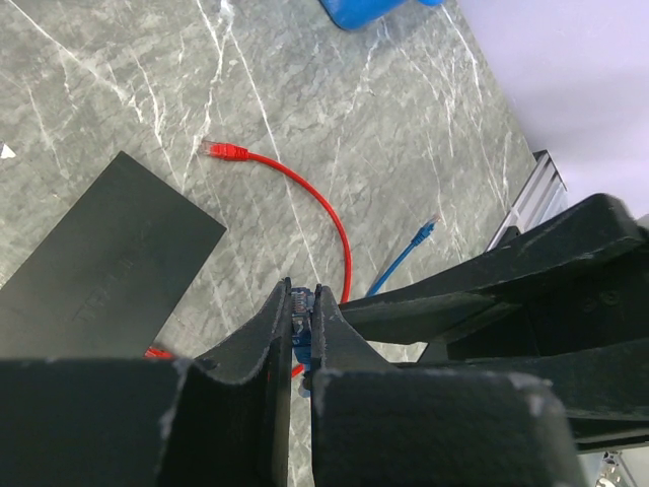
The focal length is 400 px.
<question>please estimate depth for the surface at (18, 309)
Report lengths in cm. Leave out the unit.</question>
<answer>25.2</answer>
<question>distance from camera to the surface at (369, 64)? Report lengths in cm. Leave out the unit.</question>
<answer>47.9</answer>
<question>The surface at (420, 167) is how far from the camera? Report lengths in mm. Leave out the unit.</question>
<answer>514</answer>
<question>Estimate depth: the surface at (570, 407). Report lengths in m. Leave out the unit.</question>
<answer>0.115</answer>
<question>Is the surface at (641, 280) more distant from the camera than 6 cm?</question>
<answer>yes</answer>
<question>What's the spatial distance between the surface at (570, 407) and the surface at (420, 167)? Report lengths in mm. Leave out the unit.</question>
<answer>430</answer>
